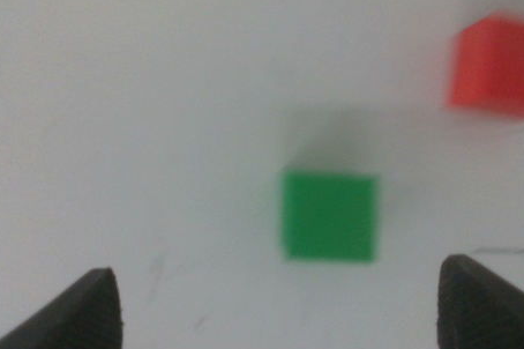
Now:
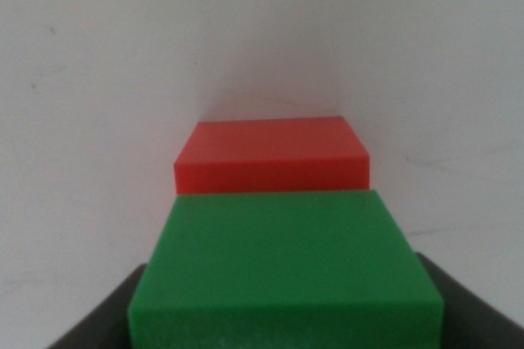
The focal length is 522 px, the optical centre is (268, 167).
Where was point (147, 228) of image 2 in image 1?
[408, 90]
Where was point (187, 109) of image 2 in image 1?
[446, 32]
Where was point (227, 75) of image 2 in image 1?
[470, 20]
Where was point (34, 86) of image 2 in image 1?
[374, 2]
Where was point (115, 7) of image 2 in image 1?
out of view
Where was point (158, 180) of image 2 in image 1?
[422, 65]
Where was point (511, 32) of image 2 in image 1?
out of view
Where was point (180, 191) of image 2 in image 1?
[482, 35]
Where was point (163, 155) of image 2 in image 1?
[428, 52]
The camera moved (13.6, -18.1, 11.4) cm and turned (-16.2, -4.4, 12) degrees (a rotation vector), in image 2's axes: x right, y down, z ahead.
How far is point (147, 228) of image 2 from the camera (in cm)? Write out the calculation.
In image 1: (408, 90)
Lens distortion: small
Corrected for the turn = (408, 90) rotated by (16.2, 4.4, -12) degrees = (430, -112)
Disparity in y = -112 - 228 = -340 px
Pixels from centre = -112 - 167 = -279 px
Depth = (focal length · move down - pixels from centre · move ahead) / disparity = (522 · (-18.1) - (-279) · 11.4) / (-340) = (-9448.2 - (-3180.6)) / (-340) = -6267.6 / (-340) = 18.4 cm
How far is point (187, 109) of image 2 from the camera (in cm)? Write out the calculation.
In image 1: (446, 32)
Lens distortion: small
Corrected for the turn = (446, 32) rotated by (16.2, 4.4, -12) degrees = (466, -197)
Disparity in y = -197 - 109 = -306 px
Pixels from centre = -197 - 167 = -364 px
Depth = (focal length · move down - pixels from centre · move ahead) / disparity = (522 · (-18.1) - (-364) · 11.4) / (-306) = (-9448.2 - (-4149.6)) / (-306) = -5298.6 / (-306) = 17.3 cm
